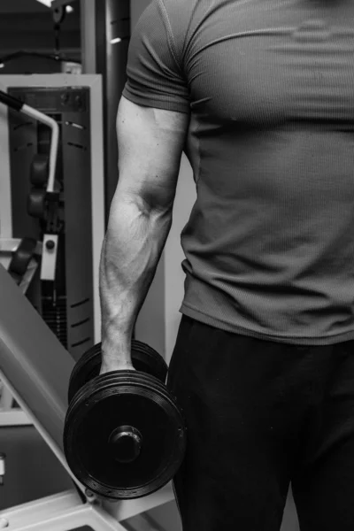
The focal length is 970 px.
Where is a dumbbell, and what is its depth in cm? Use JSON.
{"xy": [122, 427], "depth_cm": 154.0}
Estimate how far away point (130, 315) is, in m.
1.581
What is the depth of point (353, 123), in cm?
142.8
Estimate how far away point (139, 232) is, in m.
1.586
